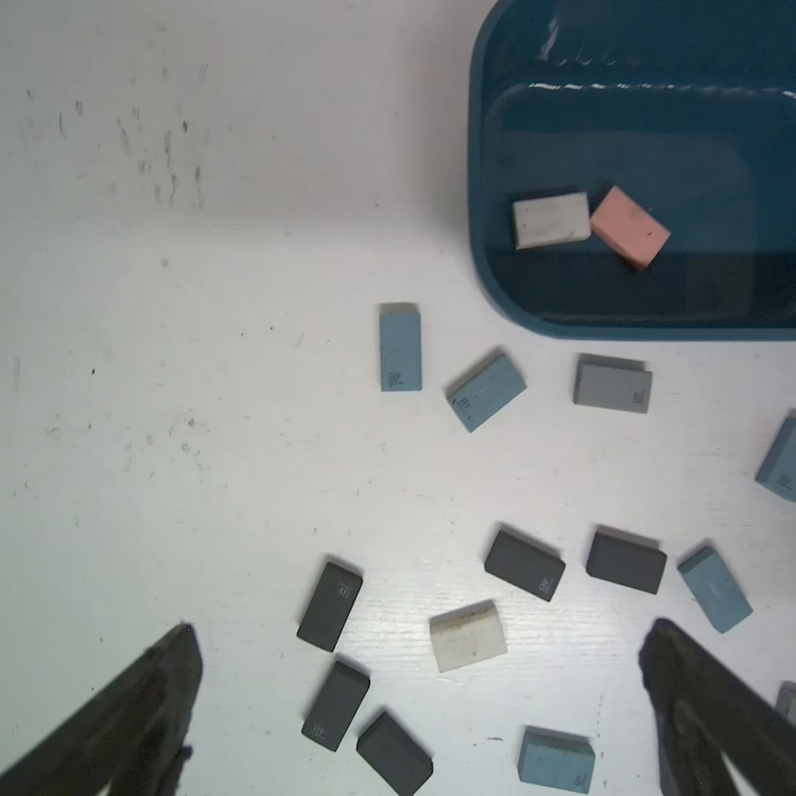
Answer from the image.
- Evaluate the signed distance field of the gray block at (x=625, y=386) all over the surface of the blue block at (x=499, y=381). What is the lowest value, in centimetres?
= 3.2
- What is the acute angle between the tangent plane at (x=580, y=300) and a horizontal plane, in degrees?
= 2
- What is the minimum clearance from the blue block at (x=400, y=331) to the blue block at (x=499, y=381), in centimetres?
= 1.8
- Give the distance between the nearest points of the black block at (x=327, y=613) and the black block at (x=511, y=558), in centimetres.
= 7.6
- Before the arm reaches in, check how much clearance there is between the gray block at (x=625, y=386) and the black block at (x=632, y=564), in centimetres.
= 7.3
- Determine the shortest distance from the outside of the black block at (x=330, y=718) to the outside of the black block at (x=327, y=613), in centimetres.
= 0.9
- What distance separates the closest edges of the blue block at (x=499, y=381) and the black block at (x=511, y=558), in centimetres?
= 6.2
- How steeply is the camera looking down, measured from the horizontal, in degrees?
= 87
